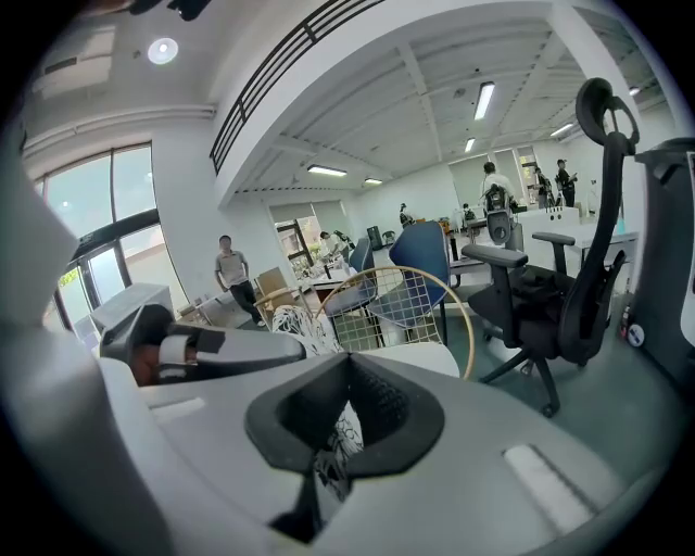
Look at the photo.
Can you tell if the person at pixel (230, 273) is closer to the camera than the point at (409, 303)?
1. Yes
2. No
2
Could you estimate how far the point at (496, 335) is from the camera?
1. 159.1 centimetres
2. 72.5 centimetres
2
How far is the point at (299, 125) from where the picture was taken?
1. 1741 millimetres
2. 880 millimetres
1
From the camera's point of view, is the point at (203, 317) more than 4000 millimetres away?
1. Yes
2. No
2
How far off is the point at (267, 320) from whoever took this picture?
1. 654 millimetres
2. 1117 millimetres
2
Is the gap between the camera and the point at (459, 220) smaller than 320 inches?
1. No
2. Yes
2
